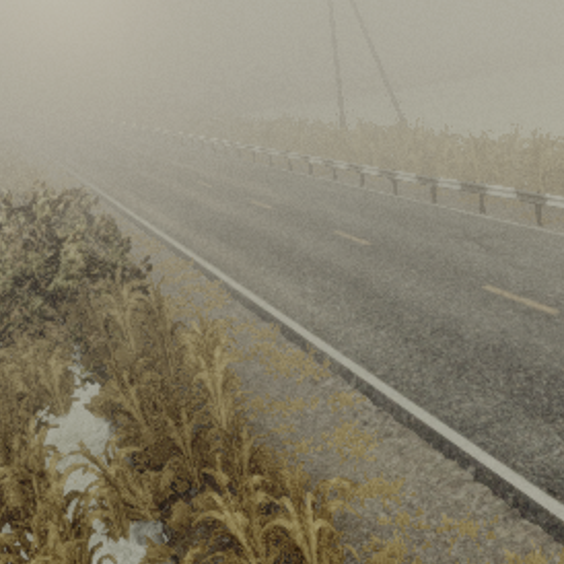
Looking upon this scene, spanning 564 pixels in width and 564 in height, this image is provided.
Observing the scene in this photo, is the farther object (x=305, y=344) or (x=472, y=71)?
(x=472, y=71)

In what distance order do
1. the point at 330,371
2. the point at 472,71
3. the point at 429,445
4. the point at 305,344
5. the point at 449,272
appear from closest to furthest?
the point at 429,445
the point at 330,371
the point at 305,344
the point at 449,272
the point at 472,71

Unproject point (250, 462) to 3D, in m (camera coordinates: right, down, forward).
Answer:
(-0.41, 2.18, 8.58)

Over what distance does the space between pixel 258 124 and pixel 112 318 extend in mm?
27251

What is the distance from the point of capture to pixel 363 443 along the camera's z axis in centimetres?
969

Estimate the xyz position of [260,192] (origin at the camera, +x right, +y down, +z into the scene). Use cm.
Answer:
(-85, -347, 2462)

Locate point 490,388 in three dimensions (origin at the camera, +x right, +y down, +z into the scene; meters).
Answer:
(3.06, 1.49, 10.11)

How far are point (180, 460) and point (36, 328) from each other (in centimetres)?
590

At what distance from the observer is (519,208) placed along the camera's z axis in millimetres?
18886

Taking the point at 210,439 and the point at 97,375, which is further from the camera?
the point at 97,375

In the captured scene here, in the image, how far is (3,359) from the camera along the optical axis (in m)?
12.1

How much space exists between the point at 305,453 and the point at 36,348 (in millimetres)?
5716

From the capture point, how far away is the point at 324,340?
12.5 metres

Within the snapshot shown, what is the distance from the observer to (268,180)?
26.8m

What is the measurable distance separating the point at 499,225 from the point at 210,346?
1027 centimetres

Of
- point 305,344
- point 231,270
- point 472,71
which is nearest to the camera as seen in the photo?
point 305,344

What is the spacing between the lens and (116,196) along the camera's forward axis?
2862 cm

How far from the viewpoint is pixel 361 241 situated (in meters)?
17.2

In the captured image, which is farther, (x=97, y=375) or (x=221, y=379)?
(x=97, y=375)
